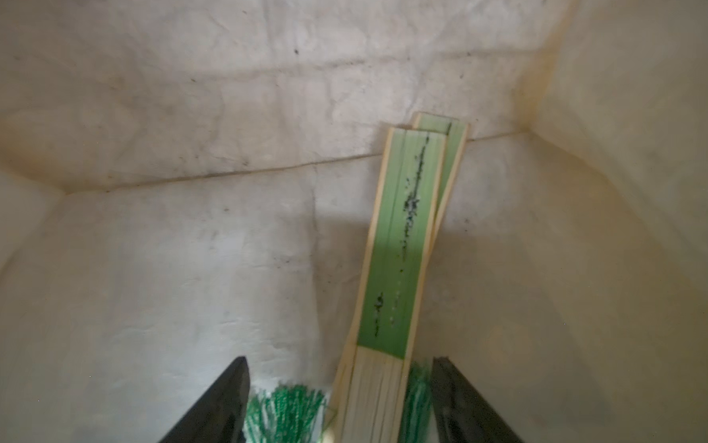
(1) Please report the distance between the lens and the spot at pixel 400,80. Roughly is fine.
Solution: 5 in
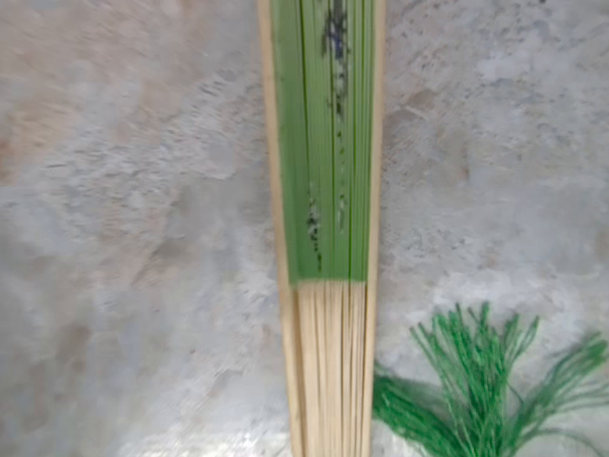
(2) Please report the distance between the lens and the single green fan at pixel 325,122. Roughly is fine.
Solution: 5 in
